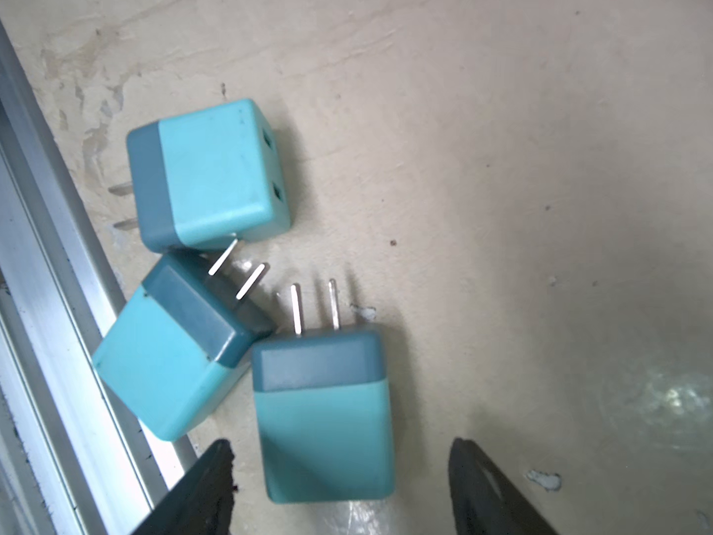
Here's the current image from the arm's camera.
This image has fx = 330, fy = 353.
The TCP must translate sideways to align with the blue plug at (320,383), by 0.7 cm left.
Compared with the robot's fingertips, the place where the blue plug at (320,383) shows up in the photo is higher.
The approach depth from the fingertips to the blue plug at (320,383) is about 1.2 cm.
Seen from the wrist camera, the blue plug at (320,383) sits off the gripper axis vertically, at 1.7 cm up.
